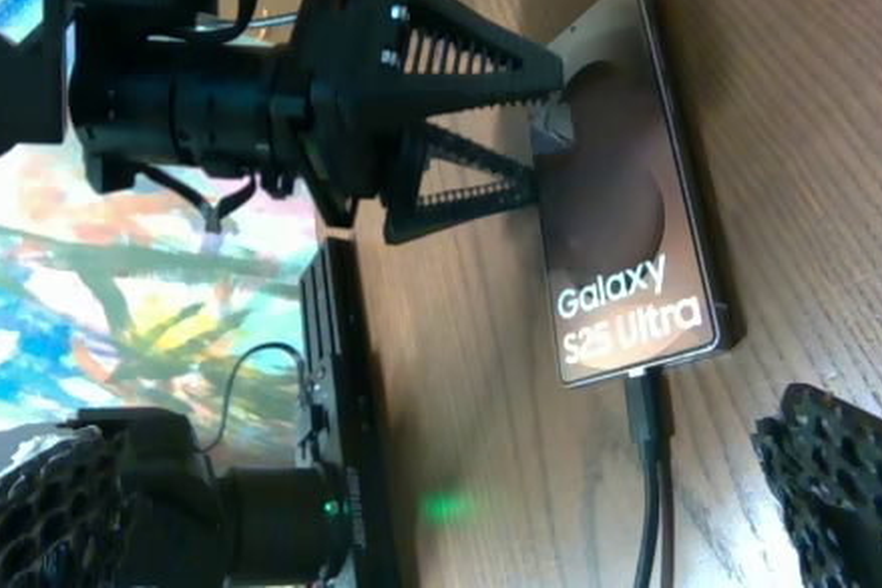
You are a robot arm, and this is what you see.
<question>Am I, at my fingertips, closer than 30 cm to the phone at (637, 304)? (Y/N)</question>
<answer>Y</answer>
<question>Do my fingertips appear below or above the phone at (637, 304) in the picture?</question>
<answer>below</answer>
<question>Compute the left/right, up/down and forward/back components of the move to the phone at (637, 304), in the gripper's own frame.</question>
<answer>right by 7.8 cm, down by 5.2 cm, forward by 13.0 cm</answer>
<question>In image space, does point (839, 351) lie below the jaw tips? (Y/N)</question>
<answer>N</answer>
